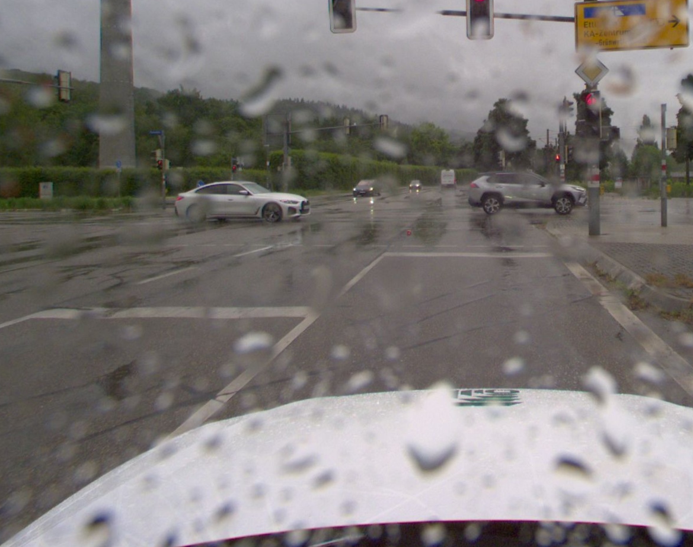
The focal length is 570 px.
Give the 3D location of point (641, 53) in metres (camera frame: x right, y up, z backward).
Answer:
(6.86, 4.97, -11.79)

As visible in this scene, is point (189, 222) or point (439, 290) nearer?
point (439, 290)

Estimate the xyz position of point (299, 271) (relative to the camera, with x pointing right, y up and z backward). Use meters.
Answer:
(-0.68, 0.06, -9.82)

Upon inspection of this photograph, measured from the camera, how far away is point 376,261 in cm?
1049

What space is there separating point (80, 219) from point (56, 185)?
21.1 metres

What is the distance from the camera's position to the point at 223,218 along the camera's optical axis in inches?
843

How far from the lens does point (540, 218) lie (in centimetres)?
1869

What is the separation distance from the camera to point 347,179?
212 feet

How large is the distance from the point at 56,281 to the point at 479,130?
63.3m

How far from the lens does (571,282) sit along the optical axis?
7714mm

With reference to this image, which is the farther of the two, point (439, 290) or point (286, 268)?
point (286, 268)

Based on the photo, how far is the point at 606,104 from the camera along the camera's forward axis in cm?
4634

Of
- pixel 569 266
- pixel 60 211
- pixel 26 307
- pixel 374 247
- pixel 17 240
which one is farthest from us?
pixel 60 211

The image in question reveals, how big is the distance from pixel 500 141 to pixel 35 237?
45512 millimetres

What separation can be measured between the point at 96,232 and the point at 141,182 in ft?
122

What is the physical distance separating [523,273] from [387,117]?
1409 inches

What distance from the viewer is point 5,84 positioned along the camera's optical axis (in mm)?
23520

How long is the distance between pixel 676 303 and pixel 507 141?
5248 centimetres

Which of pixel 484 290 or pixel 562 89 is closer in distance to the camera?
pixel 484 290

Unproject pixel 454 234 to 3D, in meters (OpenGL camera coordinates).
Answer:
(2.82, 0.94, -14.56)

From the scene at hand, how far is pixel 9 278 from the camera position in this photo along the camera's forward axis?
36.1 feet

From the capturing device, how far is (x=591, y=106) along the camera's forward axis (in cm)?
4569

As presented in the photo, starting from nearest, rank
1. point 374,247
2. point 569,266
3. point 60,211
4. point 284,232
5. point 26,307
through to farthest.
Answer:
point 26,307 → point 569,266 → point 374,247 → point 284,232 → point 60,211
